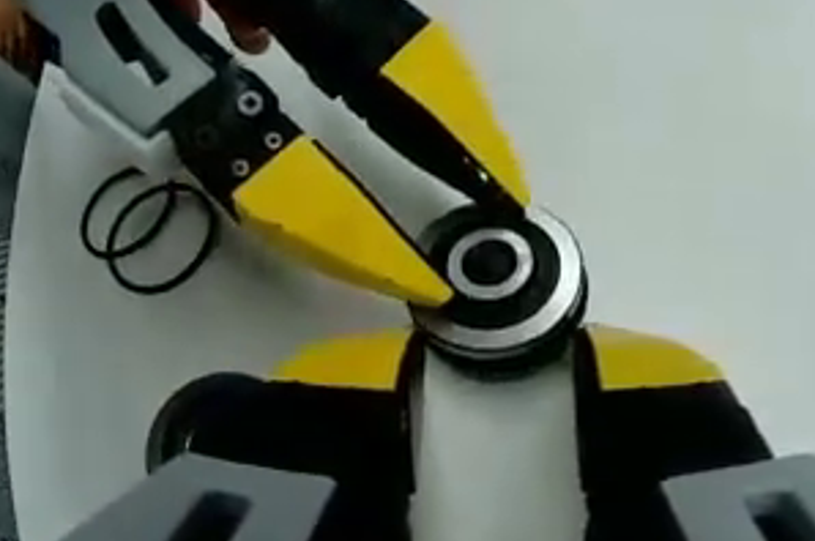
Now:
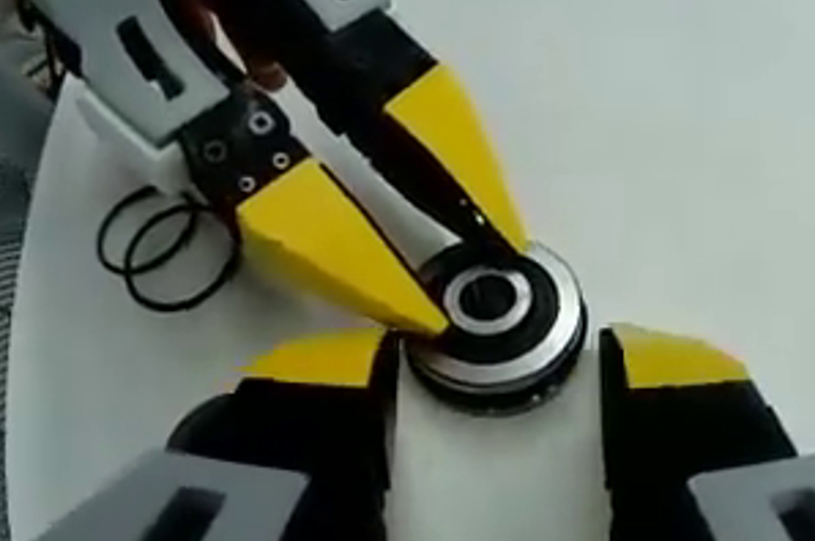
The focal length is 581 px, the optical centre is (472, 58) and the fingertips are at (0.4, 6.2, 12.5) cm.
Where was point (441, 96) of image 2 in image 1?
[437, 55]
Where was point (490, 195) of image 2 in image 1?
[493, 152]
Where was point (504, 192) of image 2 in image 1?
[507, 148]
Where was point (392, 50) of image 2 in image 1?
[383, 10]
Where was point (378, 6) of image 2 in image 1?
out of view
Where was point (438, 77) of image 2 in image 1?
[433, 35]
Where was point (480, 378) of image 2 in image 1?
[484, 344]
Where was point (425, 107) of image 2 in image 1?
[421, 67]
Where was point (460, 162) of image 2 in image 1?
[461, 121]
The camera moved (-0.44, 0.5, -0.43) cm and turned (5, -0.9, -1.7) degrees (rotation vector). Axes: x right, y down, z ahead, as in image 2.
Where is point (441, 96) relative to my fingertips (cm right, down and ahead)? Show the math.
Same point in image 1: (437, 55)
Lens distortion: small
With the camera's turn undone = (437, 55) rotated by (-5, 0.9, 1.7) degrees = (445, 105)
Shift in y = 105 - 96 = 9 px, too small to triangulate
Depth ≈ 13.8 cm
Right of the camera = (x - centre x) * depth / focal length = (441 - 472) * 13.8 / 581 = -0.7 cm
Down from the camera = (y - centre y) * depth / focal length = (96 - 58) * 13.8 / 581 = 0.9 cm
Offset = (right, down, depth) - fingertips = (-0.7, 0.9, 13.8) - (0.4, 6.2, 12.5) = (-1.1, -5.3, 1.3) cm
Between the fingers? no
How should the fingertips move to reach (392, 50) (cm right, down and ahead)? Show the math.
Same point in image 1: (383, 10)
Lens distortion: small
With the camera's turn undone = (383, 10) rotated by (-5, 0.9, 1.7) degrees = (393, 58)
Shift in y = 58 - 50 = 8 px, too small to triangulate
Depth ≈ 14.0 cm
Right of the camera = (x - centre x) * depth / focal length = (392 - 472) * 14.0 / 581 = -1.9 cm
Down from the camera = (y - centre y) * depth / focal length = (50 - 58) * 14.0 / 581 = -0.2 cm
Offset = (right, down, depth) - fingertips = (-1.9, -0.2, 14.0) - (0.4, 6.2, 12.5) = (-2.3, -6.4, 1.5) cm
Between the fingers? no
